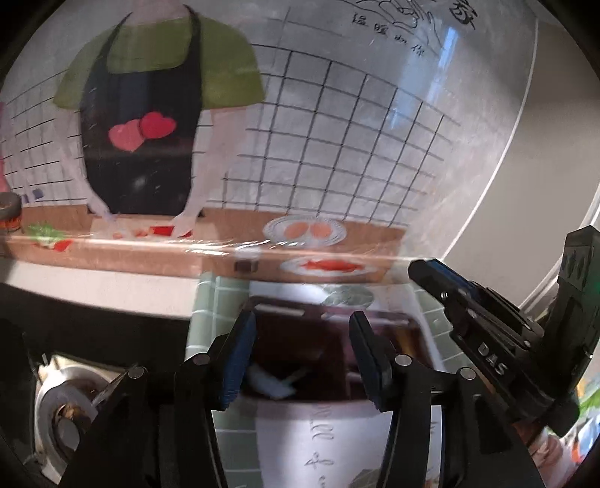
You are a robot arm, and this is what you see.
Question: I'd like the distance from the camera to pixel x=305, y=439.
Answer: Approx. 196 mm

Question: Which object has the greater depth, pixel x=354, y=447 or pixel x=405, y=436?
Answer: Pixel x=354, y=447

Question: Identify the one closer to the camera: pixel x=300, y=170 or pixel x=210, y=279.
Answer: Pixel x=300, y=170

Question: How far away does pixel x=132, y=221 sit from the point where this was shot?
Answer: Approx. 248 mm

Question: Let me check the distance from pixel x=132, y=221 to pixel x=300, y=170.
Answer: Approx. 232 mm

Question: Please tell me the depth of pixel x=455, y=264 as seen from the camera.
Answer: Approx. 396 mm

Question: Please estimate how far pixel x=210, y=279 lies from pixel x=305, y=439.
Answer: Approx. 245 mm

